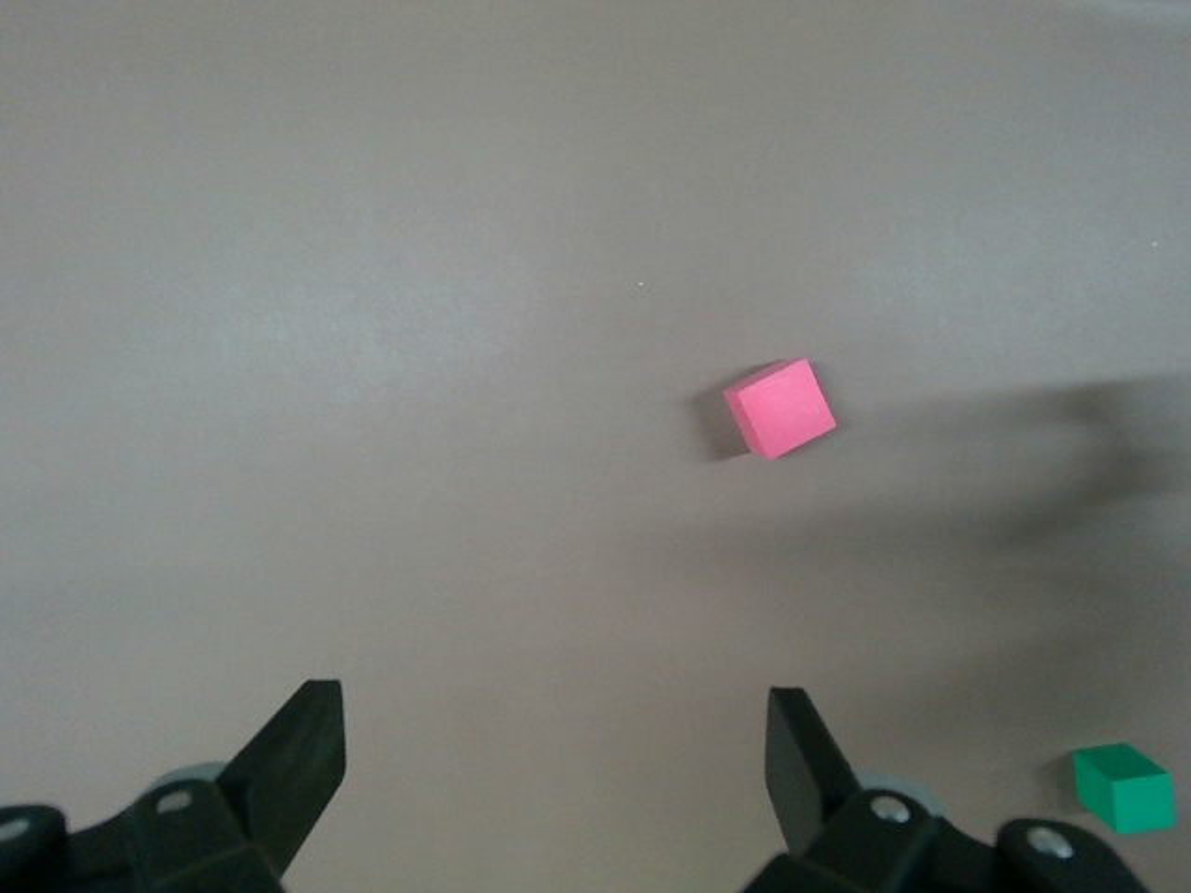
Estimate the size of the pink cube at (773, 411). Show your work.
Real span ≈ 6.6 cm
Edges: (741, 427), (820, 389)
Apparent span = √((820 − 741)² + (427 − 389)²) = 88 px
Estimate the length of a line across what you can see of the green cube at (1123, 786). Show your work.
Real span ≈ 7.2 cm
Edges: (1119, 745), (1129, 832)
Apparent span = √((1129 − 1119)² + (832 − 745)²) = 88 px
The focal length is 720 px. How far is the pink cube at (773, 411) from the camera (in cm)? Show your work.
Distance from the camera = focal length × real span / apparent span = 720 × 6.6 / 88 = 54.0 cm
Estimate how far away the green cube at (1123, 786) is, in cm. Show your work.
Distance from the camera = focal length × real span / apparent span = 720 × 7.2 / 88 = 58.9 cm
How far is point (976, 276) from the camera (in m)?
0.603
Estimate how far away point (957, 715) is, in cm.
64.7
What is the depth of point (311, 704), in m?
0.139
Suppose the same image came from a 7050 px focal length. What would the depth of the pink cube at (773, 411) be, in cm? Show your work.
Distance from the camera = focal length × real span / apparent span = 7050 × 6.6 / 88 = 528.8 cm
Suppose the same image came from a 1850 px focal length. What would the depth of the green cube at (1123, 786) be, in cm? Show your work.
Distance from the camera = focal length × real span / apparent span = 1850 × 7.2 / 88 = 151.4 cm
